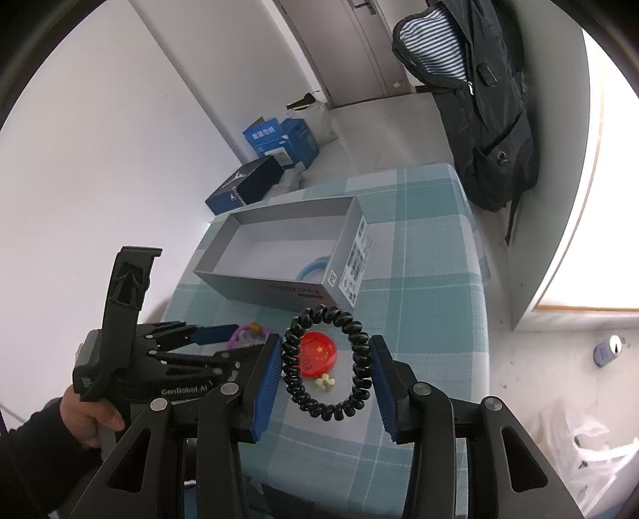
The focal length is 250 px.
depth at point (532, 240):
36.5 cm
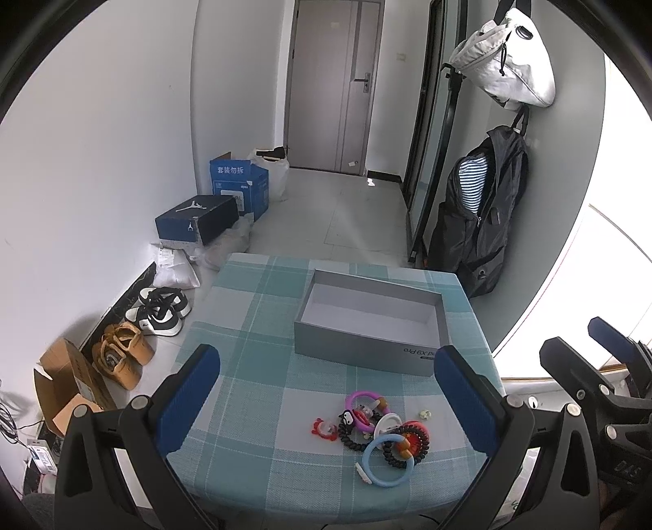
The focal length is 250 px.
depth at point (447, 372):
8.9 cm
